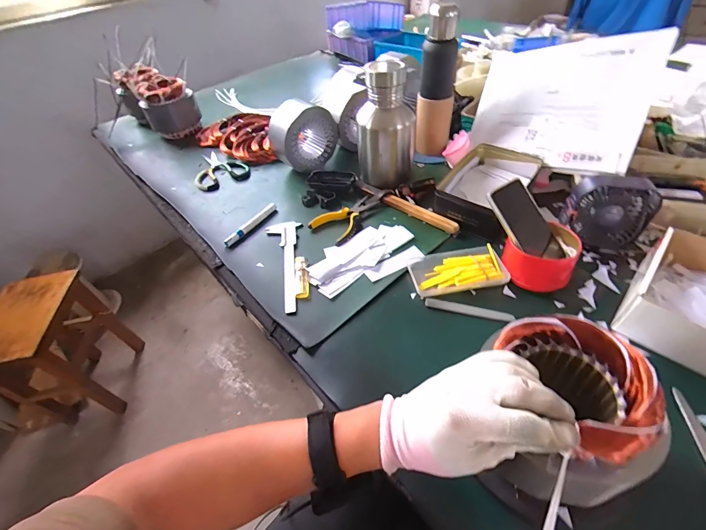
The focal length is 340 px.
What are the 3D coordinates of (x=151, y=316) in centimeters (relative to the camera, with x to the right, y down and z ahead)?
(-91.4, 23.2, 152.2)

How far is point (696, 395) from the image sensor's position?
1.351ft

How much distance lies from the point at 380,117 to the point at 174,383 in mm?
1221

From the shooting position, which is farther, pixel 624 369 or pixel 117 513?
pixel 624 369

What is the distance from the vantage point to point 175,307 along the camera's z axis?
5.111 ft

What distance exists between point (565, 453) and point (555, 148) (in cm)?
62.1

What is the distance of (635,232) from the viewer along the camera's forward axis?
56.1 centimetres

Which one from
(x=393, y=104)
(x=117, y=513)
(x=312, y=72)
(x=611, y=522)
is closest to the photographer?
(x=117, y=513)

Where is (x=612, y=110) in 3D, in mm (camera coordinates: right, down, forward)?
(469, -279, 607)

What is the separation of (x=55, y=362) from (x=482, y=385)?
140.5 centimetres

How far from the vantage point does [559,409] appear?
256mm

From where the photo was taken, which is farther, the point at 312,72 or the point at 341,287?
the point at 312,72

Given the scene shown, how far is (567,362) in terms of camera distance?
34.2 cm

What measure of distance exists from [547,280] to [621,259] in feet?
0.55

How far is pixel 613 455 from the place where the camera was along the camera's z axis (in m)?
0.26

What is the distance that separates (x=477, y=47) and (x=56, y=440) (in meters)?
2.13

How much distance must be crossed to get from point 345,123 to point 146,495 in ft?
2.59

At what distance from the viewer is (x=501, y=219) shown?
1.743 ft

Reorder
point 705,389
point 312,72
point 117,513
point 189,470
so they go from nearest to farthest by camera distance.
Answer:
1. point 117,513
2. point 189,470
3. point 705,389
4. point 312,72

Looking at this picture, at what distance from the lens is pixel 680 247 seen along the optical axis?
0.51 meters

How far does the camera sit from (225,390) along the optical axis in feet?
4.05

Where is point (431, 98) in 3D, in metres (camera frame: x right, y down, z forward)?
(0.181, -0.384, 0.774)

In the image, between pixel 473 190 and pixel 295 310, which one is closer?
pixel 295 310
